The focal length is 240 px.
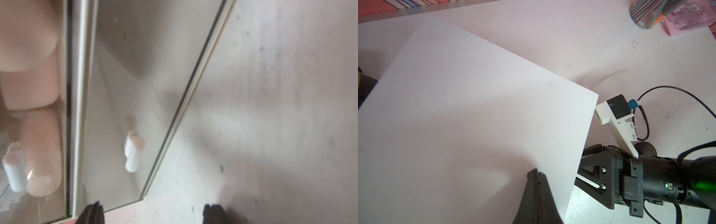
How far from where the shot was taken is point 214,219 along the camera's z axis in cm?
8.9

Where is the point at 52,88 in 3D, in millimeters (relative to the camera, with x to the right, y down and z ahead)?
(-45, -8, 83)

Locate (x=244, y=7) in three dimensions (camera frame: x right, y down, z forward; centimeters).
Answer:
(2.1, -3.1, 7.6)

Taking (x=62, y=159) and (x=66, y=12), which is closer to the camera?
(x=66, y=12)

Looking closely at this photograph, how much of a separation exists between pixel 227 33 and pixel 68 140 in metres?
0.07

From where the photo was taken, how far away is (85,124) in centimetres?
9.3

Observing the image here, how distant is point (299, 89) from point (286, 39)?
0.043ft

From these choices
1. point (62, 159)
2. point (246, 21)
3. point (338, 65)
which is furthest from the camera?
point (62, 159)

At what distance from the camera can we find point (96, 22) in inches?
2.50

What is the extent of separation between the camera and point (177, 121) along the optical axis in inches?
4.75

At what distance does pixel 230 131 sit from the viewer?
0.299ft

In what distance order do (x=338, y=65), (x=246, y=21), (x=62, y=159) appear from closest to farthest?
(x=338, y=65)
(x=246, y=21)
(x=62, y=159)

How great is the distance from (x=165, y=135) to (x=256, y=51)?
0.07m

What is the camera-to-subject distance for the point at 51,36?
6.6cm

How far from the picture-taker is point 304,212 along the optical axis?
0.07m

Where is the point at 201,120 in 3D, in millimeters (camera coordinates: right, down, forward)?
(9, 3, 106)

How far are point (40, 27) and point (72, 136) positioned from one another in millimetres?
47

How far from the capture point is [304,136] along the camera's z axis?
0.219 feet

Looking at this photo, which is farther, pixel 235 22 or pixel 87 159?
pixel 87 159

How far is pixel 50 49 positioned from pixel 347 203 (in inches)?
3.37

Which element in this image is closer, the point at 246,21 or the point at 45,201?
the point at 246,21

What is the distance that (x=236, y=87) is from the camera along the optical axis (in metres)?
0.08

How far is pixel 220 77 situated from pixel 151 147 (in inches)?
2.22
